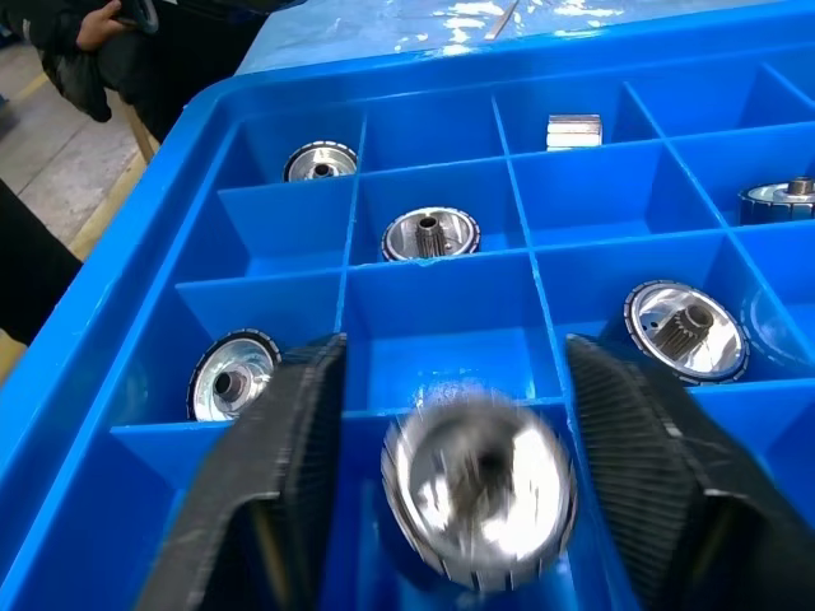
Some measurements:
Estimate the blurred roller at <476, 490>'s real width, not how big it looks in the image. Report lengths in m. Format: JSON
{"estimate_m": 0.032}

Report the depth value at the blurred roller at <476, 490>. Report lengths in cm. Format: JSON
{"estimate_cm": 9.0}

